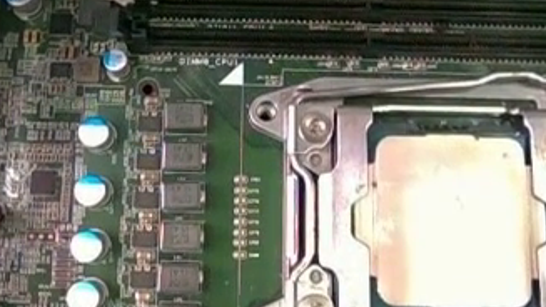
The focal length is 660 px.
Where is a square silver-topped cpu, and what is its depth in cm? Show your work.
Pixel: (451, 227)
Edge pixels: (353, 222), (535, 222)
Size in the image = 535 - 353 = 182 px
Physical size ≈ 4.6 cm
Depth = focal length * physical size / size in the image = 660 * 4.6 / 182 = 16.7 cm
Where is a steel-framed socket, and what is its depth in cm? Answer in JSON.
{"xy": [309, 207], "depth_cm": 17.1}
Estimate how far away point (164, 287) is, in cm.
16.7
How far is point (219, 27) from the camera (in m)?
0.18
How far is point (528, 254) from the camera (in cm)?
16.7
